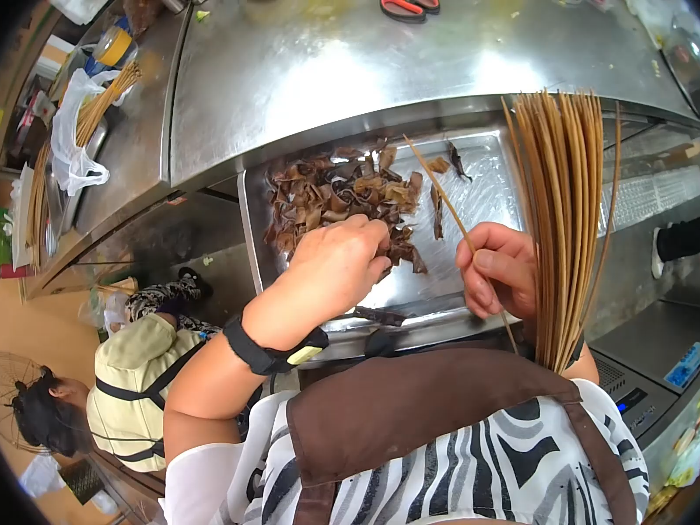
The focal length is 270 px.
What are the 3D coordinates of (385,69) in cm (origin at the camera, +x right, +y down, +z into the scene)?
(3.7, -21.1, 23.8)

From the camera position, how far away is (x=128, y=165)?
0.288 m

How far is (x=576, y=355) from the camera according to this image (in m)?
0.202

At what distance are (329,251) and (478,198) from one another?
0.217 meters

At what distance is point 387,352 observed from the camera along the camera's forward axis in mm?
265

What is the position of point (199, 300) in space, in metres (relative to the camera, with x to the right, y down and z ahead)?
(-0.661, 0.171, 1.040)

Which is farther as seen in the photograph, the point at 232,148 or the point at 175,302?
the point at 175,302

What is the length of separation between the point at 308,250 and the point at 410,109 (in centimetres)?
23.4

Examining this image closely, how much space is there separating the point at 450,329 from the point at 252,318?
0.246 metres

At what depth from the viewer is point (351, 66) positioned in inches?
9.57

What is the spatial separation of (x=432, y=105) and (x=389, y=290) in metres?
0.419

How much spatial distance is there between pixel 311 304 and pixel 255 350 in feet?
0.211

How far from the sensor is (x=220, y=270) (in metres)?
1.142

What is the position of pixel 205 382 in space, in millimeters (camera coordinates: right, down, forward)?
(-139, 115, 212)

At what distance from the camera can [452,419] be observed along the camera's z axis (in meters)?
0.147

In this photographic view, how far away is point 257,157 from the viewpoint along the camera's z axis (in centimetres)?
33.2

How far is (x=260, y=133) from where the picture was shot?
0.267m

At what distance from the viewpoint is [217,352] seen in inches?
8.61

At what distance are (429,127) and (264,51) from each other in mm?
250
